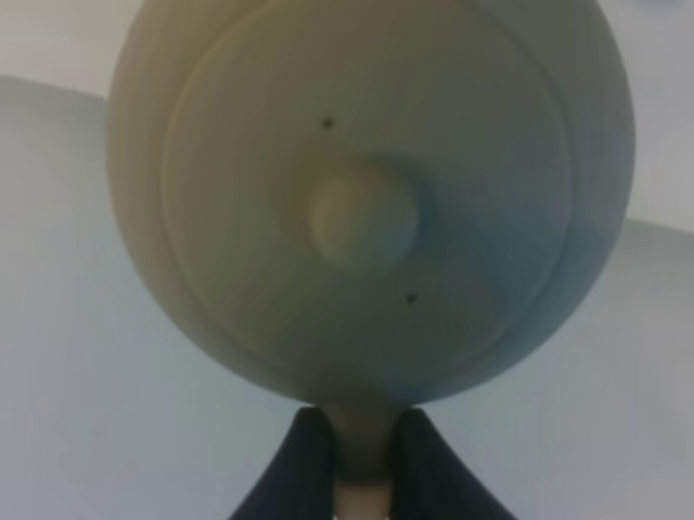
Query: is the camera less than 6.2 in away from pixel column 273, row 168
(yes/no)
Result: yes
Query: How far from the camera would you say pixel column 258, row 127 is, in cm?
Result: About 9.7 cm.
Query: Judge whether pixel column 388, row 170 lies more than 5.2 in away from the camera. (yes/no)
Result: no
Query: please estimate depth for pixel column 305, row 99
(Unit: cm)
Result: It's 9.5 cm away.
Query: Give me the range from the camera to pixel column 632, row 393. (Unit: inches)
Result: Close to 11.8 in.
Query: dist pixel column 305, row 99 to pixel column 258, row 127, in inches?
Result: About 0.3 in.
